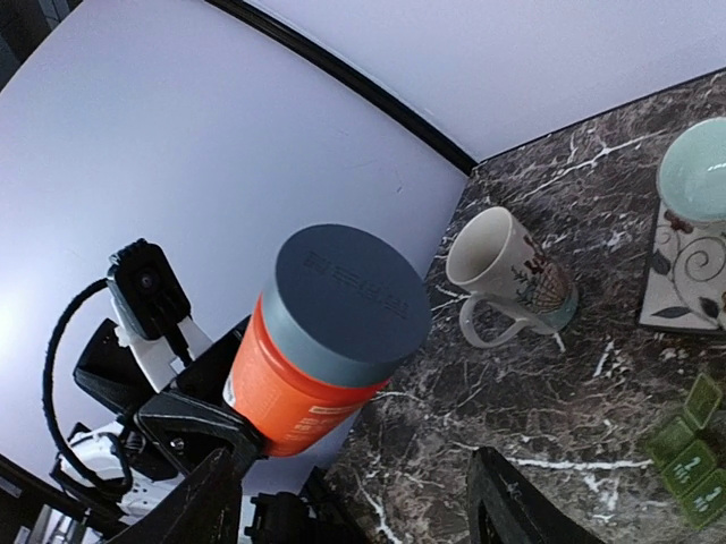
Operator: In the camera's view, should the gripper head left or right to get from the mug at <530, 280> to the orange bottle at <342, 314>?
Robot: left
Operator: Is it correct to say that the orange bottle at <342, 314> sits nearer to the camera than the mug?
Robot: yes
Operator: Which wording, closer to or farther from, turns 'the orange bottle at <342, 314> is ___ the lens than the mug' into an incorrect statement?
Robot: farther from
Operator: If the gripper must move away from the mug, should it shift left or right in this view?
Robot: left
